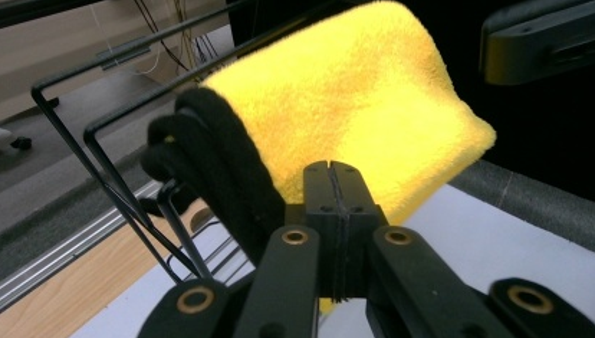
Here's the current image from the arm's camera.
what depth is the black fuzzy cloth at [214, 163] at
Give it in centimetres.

10.5 centimetres.

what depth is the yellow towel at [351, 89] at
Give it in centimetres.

13.9 centimetres.

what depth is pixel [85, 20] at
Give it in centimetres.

107.4 centimetres.

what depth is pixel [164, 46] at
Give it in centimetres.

130.2 centimetres.

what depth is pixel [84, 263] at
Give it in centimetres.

38.5 centimetres.

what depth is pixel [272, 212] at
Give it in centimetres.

9.7 centimetres.

